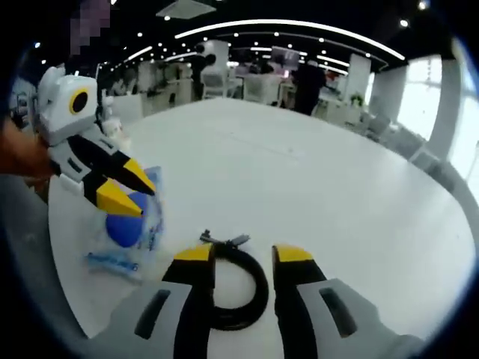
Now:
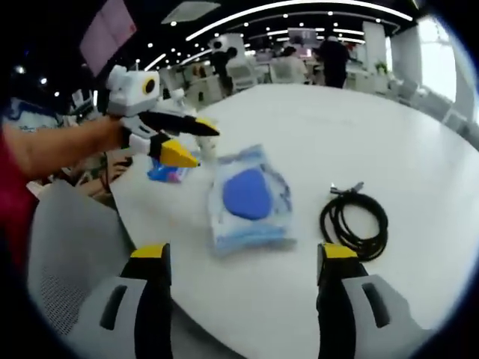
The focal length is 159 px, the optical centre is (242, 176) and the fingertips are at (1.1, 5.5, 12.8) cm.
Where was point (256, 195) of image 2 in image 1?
[133, 222]
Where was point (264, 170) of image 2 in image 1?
[151, 197]
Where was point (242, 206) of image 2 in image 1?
[116, 230]
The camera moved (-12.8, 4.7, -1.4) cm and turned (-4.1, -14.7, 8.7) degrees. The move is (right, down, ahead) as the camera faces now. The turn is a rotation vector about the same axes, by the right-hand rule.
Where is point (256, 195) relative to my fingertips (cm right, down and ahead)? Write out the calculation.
Same point in image 1: (133, 222)
Lens distortion: too large to triangulate
Depth by eye ≈ 24.9 cm
Right of the camera = (x - centre x) * depth / focal length = (256 - 242) * 24.9 / 159 = 2.2 cm
Down from the camera = (y - centre y) * depth / focal length = (195 - 176) * 24.9 / 159 = 3.0 cm
Offset = (right, down, depth) - fingertips = (2.2, 3.0, 24.9) - (1.1, 5.5, 12.8) = (1.1, -2.5, 12.1) cm
Between the fingers? no
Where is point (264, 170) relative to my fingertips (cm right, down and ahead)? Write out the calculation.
Same point in image 1: (151, 197)
Lens distortion: too large to triangulate
Depth by eye ≈ 29.3 cm
Right of the camera = (x - centre x) * depth / focal length = (264 - 242) * 29.3 / 159 = 4.1 cm
Down from the camera = (y - centre y) * depth / focal length = (170 - 176) * 29.3 / 159 = -1.1 cm
Offset = (right, down, depth) - fingertips = (4.1, -1.1, 29.3) - (1.1, 5.5, 12.8) = (3.0, -6.6, 16.5) cm
Between the fingers? no
